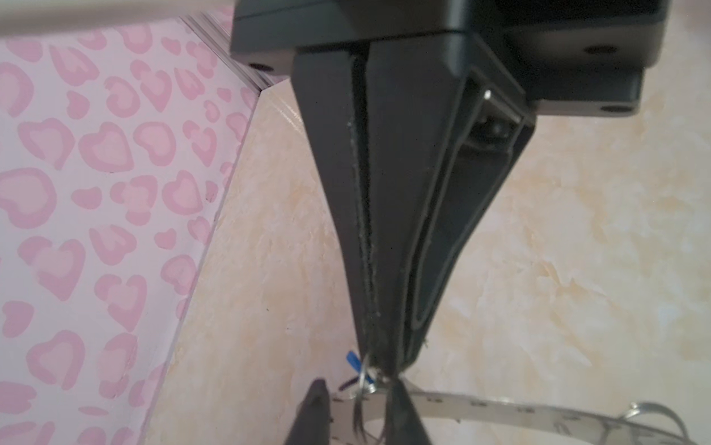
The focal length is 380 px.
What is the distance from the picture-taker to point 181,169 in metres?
0.651

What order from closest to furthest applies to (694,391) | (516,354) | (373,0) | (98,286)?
(373,0) < (694,391) < (516,354) < (98,286)

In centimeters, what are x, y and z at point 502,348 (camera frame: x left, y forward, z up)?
(-12.2, 32.9, -9.6)

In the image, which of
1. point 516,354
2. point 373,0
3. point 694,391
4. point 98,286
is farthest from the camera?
point 98,286

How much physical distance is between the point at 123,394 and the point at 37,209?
10.05 inches

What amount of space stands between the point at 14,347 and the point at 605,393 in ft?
1.938

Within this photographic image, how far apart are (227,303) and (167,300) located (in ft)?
0.419

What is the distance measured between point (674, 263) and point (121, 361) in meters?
0.631

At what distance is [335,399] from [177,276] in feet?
1.941

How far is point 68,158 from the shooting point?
51.3cm

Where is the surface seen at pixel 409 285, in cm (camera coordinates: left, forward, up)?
(-1.3, 9.9, -1.4)

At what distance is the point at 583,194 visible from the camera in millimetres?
342

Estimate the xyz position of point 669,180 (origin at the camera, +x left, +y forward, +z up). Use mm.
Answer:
(-257, 309, 33)

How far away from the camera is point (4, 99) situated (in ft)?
1.510

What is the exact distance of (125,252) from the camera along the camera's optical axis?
562 millimetres

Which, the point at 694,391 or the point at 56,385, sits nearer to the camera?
the point at 694,391

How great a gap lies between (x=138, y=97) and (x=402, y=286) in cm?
65.8

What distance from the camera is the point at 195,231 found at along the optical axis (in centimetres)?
66.1

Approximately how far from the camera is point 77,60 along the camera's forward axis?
1.743 ft

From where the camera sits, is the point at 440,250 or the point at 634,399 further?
the point at 634,399

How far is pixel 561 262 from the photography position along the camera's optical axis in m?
0.331

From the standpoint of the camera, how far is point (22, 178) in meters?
0.469

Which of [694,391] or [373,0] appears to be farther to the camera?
[694,391]
